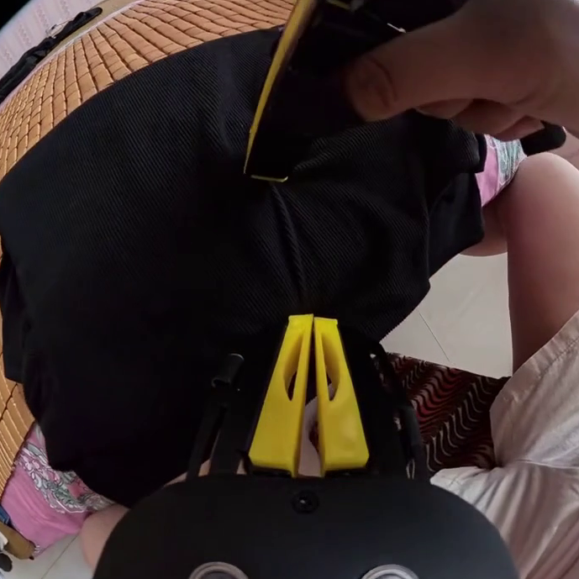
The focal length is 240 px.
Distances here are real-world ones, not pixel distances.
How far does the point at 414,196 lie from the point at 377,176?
3.3 cm

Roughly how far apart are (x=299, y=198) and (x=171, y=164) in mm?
87

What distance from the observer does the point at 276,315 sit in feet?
0.510

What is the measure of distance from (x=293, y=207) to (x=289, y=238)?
0.021 meters

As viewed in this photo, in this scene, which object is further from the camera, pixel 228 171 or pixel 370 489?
pixel 228 171

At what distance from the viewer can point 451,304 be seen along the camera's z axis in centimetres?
71.9

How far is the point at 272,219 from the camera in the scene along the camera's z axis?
0.148 meters

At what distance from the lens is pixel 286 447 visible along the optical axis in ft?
0.194

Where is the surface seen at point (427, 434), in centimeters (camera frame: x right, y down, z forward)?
(18.9, 19.8, 25.1)

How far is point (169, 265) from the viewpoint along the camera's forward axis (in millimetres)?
132

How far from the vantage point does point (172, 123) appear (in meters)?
0.131

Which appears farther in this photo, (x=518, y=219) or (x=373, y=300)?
(x=518, y=219)

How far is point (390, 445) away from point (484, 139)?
23.3cm

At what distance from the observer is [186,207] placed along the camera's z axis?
135 millimetres

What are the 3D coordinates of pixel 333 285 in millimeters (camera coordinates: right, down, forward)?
(31, -3, 164)

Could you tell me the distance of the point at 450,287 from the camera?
2.403 ft

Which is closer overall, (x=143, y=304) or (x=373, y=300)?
(x=143, y=304)

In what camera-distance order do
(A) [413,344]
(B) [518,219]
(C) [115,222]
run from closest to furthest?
1. (C) [115,222]
2. (B) [518,219]
3. (A) [413,344]

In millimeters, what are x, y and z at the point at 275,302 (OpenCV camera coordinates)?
(-9, 9, 155)

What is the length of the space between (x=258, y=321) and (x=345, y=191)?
10.6cm

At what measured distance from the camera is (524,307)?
0.197m

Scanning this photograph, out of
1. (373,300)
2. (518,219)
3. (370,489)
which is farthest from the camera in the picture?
(518,219)

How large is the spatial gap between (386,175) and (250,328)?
0.144 meters
